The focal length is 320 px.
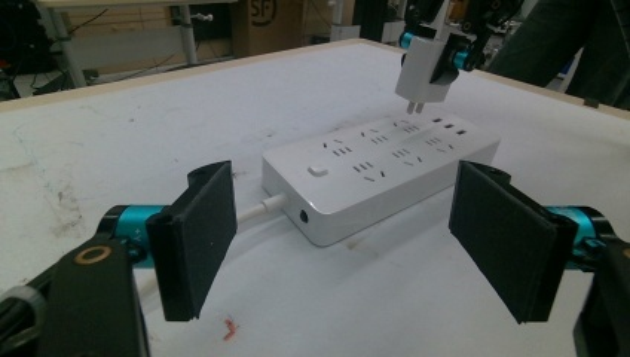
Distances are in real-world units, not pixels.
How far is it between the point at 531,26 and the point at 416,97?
3.249 ft

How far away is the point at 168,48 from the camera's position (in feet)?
5.870

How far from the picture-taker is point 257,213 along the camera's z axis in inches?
8.60

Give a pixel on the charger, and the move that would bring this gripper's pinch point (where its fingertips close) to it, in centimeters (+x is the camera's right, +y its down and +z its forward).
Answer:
(424, 70), offset (8.0, -9.6, 15.0)

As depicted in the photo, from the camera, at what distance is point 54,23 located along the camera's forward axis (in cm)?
138.7

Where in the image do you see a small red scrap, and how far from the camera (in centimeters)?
(231, 327), 16.7 centimeters

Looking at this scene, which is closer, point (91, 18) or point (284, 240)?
point (284, 240)

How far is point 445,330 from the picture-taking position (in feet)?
0.573

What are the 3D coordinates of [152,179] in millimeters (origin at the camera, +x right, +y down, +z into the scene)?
(-134, 1, 264)

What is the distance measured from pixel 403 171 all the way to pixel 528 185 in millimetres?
141

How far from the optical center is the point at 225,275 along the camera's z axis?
0.193 meters

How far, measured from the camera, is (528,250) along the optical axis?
0.073 metres

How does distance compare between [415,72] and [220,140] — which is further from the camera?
[220,140]

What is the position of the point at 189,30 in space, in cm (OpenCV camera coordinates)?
(-70.2, -82.5, 179.0)

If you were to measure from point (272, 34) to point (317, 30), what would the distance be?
0.510 m

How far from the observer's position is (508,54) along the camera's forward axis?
3.445 ft

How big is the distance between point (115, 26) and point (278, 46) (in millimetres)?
1225

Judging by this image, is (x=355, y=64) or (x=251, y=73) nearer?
(x=251, y=73)

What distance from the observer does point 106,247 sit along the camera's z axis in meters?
0.066
